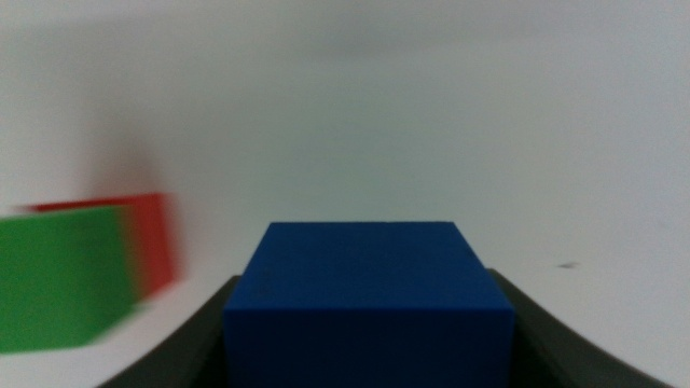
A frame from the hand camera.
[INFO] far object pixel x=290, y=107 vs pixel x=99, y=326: pixel x=290, y=107
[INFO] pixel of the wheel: not in frame
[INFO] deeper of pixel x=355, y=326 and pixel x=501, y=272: pixel x=501, y=272
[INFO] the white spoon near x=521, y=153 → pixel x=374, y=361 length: can't see any white spoon
